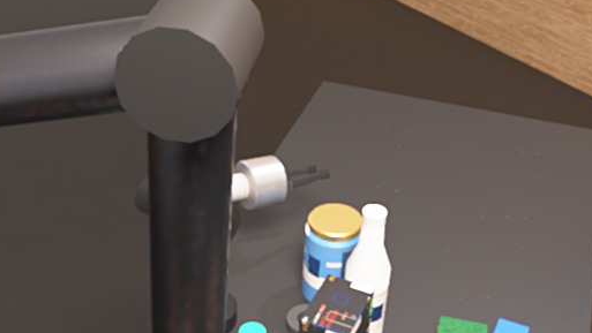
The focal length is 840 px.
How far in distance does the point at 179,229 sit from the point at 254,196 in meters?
0.639

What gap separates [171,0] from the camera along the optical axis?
581mm

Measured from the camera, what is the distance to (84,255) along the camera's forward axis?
252.1 centimetres

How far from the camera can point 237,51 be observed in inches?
22.14

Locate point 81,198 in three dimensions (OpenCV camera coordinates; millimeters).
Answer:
(-714, 107, 2766)

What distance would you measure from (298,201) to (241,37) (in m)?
0.947

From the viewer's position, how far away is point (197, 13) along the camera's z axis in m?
0.558

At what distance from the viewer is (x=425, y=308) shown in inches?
50.75

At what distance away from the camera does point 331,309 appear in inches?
40.62

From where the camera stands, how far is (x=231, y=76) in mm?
550

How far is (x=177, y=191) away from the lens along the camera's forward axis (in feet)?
2.050

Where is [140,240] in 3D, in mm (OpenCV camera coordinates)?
(-485, 230, 2594)

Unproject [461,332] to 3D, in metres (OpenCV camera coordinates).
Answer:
(0.233, 0.235, 1.196)

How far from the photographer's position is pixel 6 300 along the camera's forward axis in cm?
233.9
